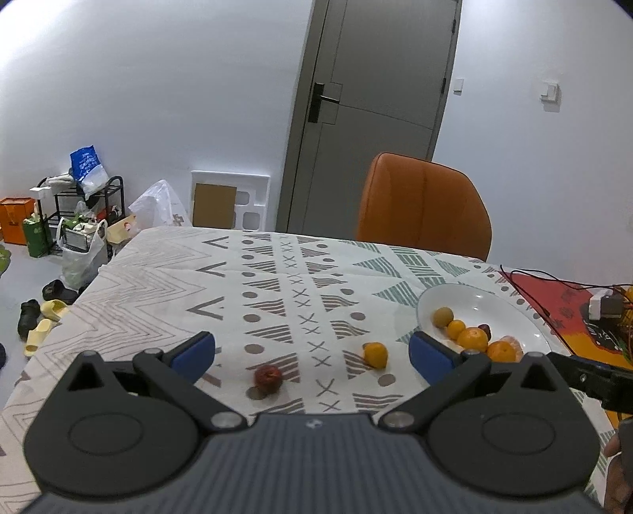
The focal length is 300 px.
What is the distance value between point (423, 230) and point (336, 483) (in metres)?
0.864

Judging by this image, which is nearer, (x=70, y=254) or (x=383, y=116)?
(x=70, y=254)

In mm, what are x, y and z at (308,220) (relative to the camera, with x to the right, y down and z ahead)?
(-27, -265, 1786)

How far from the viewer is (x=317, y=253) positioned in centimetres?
47.9

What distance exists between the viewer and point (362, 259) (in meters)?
0.487

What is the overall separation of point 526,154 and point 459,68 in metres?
0.804

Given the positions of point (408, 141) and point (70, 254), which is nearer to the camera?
point (70, 254)

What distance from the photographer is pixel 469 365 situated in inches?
3.23

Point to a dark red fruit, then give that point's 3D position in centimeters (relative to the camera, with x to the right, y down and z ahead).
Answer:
[268,378], at (-3.7, 9.6, 23.0)

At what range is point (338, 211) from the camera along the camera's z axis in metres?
1.779

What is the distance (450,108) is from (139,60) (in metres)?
1.855

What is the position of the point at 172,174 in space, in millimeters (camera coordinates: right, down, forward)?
(-829, -525, 1534)

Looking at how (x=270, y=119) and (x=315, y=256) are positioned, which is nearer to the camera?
(x=315, y=256)

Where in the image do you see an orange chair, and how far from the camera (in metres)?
(423, 206), 0.811 metres

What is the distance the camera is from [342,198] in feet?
5.721

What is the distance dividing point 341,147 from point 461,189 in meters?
0.950

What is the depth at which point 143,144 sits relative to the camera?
55.72 inches

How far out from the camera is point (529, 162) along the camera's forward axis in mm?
913

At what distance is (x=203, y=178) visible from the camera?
1.545 metres
